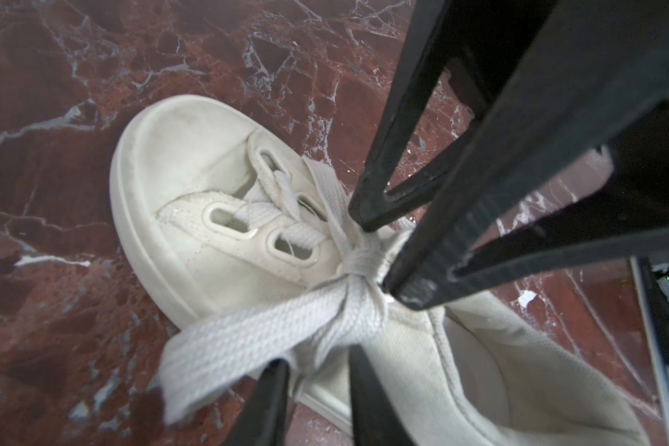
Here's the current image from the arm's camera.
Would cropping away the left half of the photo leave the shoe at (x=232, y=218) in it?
no
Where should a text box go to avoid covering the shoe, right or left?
right
